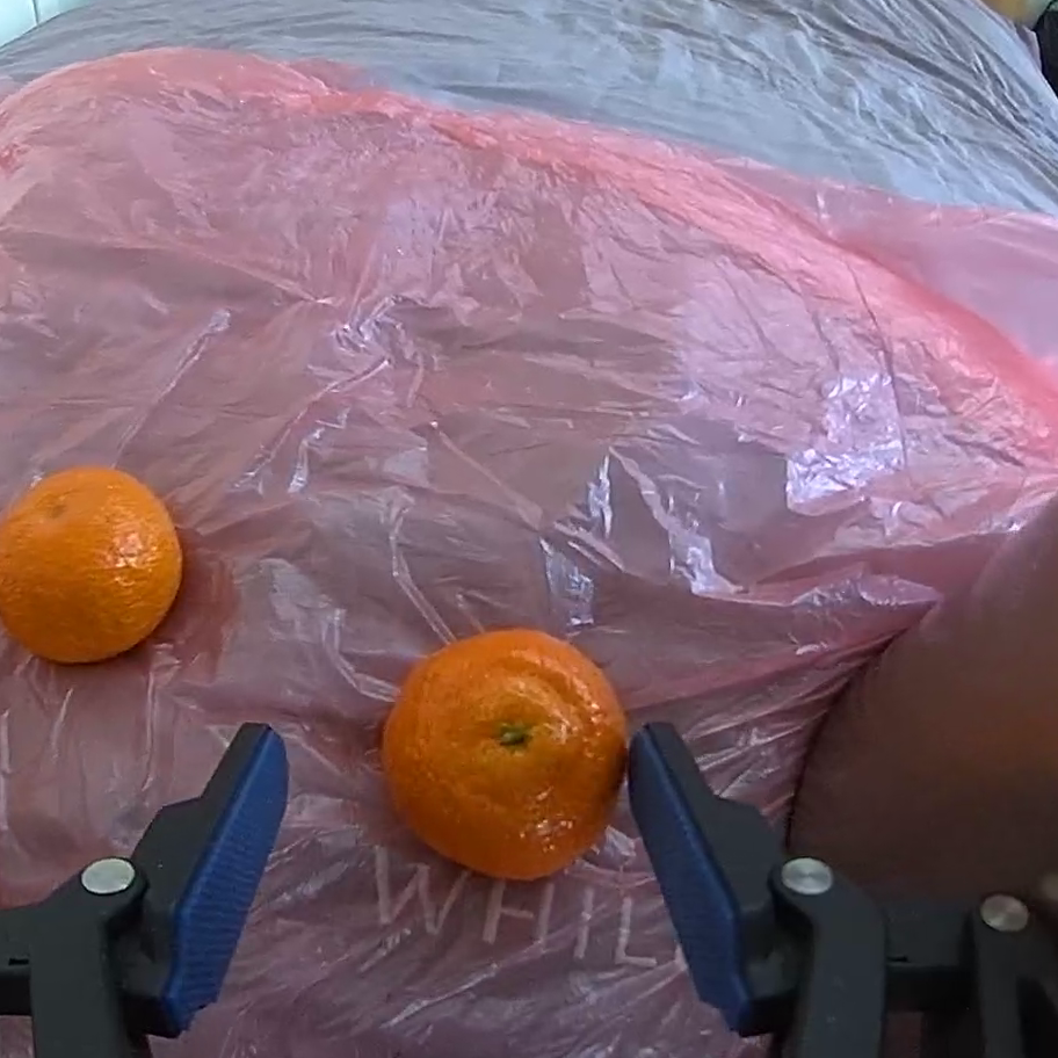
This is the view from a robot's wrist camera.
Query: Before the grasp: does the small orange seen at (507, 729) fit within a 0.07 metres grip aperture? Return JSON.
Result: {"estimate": true}
